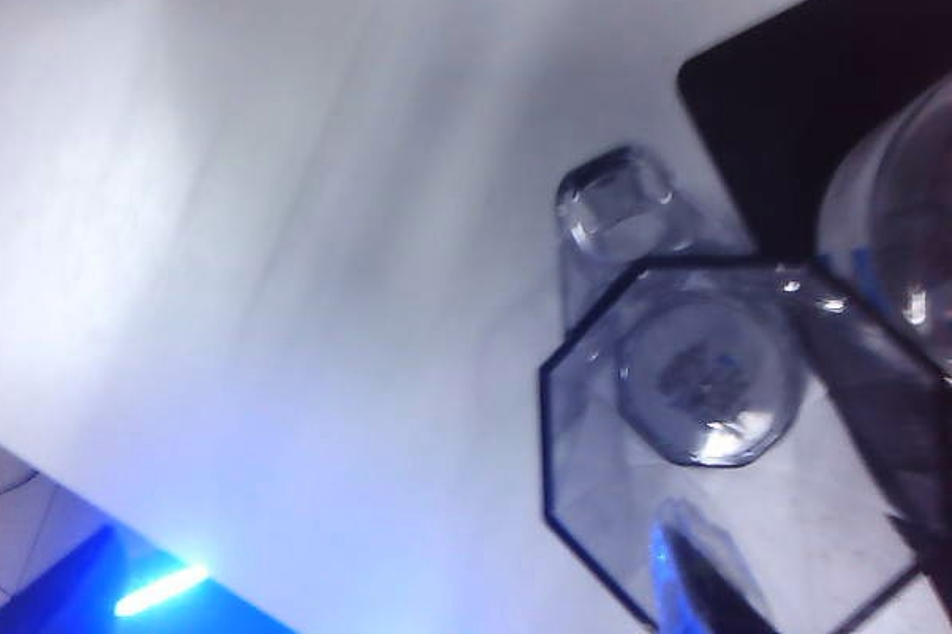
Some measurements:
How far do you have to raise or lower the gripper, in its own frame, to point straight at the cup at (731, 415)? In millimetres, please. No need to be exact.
down 87 mm
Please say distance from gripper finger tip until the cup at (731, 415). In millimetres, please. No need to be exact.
about 173 mm
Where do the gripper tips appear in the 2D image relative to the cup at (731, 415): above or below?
below
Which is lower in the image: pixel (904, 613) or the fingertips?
pixel (904, 613)
